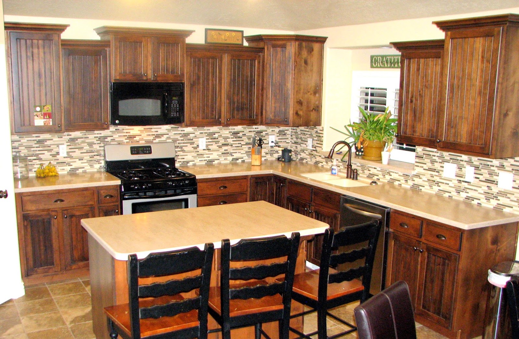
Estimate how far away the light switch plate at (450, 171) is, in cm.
430.1
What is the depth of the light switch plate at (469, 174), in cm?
413.7
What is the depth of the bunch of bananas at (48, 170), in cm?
495.7
